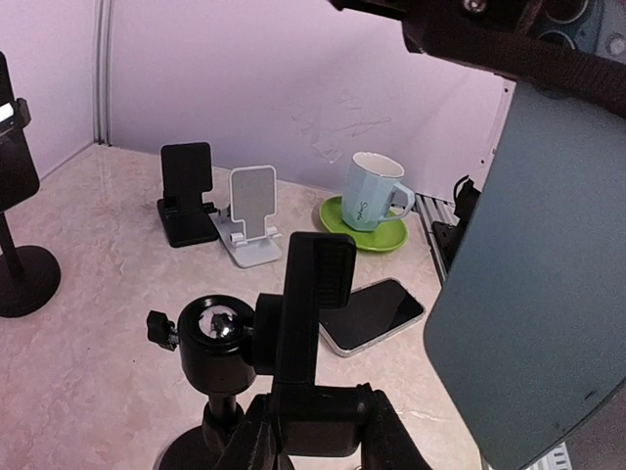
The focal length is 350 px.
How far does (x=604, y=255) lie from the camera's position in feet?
0.187

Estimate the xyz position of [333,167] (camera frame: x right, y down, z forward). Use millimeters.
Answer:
(40, -142, 720)

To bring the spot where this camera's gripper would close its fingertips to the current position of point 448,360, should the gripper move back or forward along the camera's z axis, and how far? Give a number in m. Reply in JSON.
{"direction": "forward", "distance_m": 0.022}

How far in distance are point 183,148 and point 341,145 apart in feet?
1.186

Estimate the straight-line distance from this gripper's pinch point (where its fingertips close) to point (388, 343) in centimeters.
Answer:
31.7

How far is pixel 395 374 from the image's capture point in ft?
1.159

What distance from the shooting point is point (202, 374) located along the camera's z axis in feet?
0.425

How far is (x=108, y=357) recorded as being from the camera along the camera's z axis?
0.942 feet

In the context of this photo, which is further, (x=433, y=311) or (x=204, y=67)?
(x=204, y=67)

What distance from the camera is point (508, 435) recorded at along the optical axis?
0.084m

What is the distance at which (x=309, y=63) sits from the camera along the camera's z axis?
23.48 inches

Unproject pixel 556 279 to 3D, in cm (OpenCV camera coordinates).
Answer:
(6.0, 1.1, 7.1)

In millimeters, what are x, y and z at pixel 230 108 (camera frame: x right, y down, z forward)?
(-169, -257, 654)

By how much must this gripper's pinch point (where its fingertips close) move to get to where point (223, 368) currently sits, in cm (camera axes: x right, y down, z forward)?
(-3.7, 0.2, 3.2)

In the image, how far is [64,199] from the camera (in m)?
0.462

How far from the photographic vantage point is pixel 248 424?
7.0cm

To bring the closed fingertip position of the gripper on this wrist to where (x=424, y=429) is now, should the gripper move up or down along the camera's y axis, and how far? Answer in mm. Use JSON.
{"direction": "down", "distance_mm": 145}

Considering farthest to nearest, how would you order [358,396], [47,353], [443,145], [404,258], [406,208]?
1. [443,145]
2. [404,258]
3. [406,208]
4. [47,353]
5. [358,396]

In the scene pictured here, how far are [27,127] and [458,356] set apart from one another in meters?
0.682

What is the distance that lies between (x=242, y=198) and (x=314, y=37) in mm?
360

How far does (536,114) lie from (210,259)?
0.416m

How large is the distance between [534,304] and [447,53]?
0.070 meters

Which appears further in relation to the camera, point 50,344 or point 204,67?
point 204,67

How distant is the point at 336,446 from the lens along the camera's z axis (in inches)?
2.91

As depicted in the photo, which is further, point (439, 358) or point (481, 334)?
point (439, 358)

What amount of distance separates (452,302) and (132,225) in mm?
463

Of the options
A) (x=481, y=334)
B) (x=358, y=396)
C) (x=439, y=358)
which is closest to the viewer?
(x=358, y=396)
